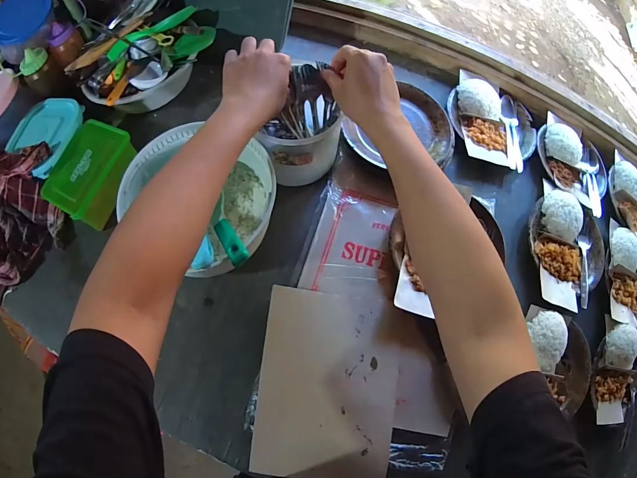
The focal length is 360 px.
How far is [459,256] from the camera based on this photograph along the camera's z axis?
0.974ft

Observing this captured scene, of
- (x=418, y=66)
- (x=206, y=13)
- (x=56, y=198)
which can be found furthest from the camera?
(x=418, y=66)

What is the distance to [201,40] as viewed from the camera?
534 mm

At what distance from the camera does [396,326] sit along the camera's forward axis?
48.1cm

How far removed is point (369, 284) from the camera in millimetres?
500

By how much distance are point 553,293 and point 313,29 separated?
71.4cm

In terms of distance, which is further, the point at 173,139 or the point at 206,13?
the point at 206,13

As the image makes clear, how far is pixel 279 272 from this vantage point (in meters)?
0.506

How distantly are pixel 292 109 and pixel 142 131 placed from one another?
0.993 ft

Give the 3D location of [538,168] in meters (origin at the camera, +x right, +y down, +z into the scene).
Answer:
(0.418, -0.130, 0.571)

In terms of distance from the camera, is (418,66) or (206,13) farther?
(418,66)

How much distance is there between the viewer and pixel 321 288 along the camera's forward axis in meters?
0.494

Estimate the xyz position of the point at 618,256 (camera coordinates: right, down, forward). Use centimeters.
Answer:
(56.9, 3.8, 49.3)

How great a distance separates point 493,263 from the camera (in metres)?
0.287

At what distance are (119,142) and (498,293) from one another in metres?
0.548

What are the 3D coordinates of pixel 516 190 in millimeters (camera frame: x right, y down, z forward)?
(359, -85, 567)

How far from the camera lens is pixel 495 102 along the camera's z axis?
582 mm

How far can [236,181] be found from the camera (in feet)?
1.687

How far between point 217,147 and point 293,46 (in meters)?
0.440

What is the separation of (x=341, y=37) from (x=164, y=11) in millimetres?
379

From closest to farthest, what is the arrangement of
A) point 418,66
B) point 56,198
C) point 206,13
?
point 56,198, point 206,13, point 418,66

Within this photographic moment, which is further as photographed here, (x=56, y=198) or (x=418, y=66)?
(x=418, y=66)

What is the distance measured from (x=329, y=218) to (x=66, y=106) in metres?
0.514
